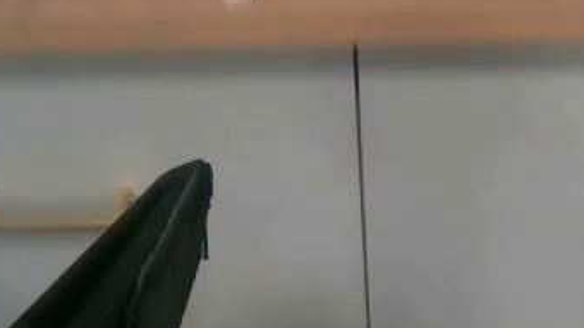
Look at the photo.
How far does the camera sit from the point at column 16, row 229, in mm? Roughly 438 mm from the viewpoint.
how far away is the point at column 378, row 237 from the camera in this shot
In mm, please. Around 428 mm.
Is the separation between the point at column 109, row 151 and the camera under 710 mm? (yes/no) yes
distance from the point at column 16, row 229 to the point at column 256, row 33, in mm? I'd say 252 mm.
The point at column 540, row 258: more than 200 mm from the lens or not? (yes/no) yes
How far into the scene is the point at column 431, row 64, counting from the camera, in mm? Depth: 309 mm.
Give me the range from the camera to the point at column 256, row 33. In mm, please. Looks like 301 mm.
